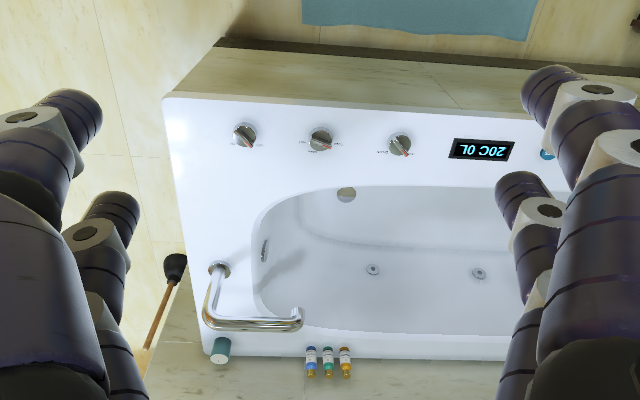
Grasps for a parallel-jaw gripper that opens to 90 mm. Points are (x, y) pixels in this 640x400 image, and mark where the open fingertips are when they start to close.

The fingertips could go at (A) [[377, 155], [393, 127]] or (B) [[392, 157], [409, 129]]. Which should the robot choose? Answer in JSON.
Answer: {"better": "B", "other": "slips"}

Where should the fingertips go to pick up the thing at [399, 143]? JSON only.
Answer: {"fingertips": [[382, 150], [415, 135]]}

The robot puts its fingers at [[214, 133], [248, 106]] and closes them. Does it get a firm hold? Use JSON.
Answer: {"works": false, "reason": "misses"}

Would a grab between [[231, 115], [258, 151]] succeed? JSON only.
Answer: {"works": true}

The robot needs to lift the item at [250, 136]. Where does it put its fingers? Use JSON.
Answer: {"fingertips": [[227, 127], [262, 140]]}

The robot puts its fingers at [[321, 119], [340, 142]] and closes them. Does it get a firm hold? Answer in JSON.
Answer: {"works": false, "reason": "slips"}

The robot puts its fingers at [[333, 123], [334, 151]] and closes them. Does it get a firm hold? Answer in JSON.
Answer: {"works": false, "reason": "slips"}

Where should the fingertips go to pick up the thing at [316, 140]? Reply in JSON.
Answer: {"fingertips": [[303, 139], [338, 137]]}

